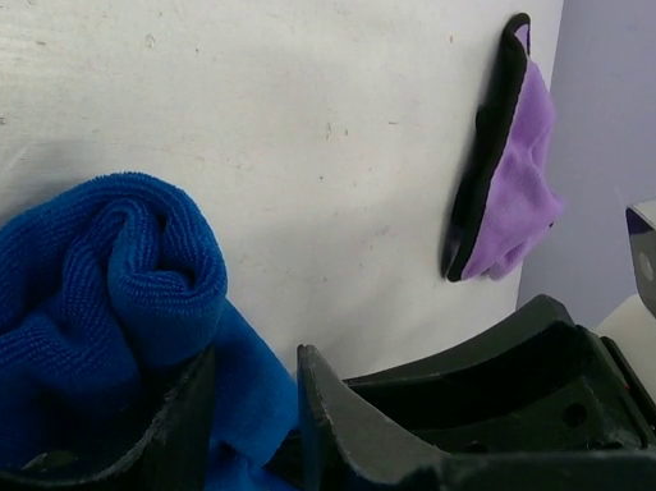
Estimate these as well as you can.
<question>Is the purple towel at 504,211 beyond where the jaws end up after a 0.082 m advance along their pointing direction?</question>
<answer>Yes.</answer>
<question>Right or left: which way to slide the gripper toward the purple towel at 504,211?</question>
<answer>Right.</answer>
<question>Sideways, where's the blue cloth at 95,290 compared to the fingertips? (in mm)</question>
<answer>Left by 32 mm.</answer>
